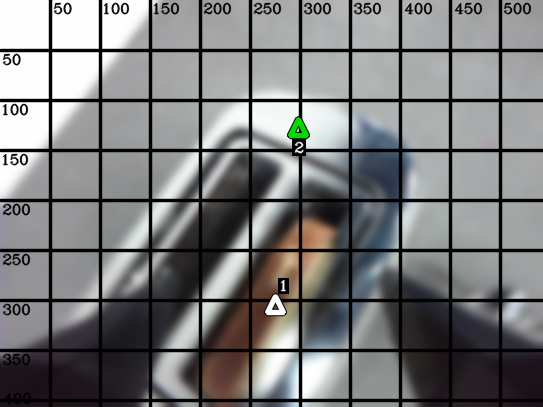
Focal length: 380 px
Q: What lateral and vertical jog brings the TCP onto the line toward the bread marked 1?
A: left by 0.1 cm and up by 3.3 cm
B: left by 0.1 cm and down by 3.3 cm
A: B
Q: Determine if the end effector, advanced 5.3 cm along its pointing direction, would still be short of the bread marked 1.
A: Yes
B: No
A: B
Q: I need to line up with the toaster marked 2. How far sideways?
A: Right by 1.4 cm.
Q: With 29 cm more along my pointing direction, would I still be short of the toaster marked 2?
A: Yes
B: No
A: B
